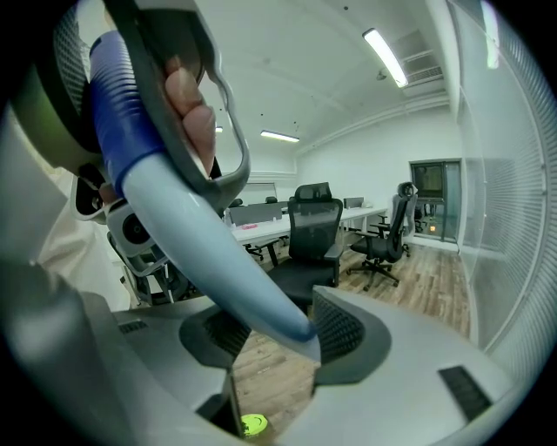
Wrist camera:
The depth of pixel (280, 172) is 5.02 meters.
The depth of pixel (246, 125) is 3.56 meters.
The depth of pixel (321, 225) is 1.23 meters.
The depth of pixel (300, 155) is 5.05 meters.
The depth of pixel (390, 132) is 2.25 meters.
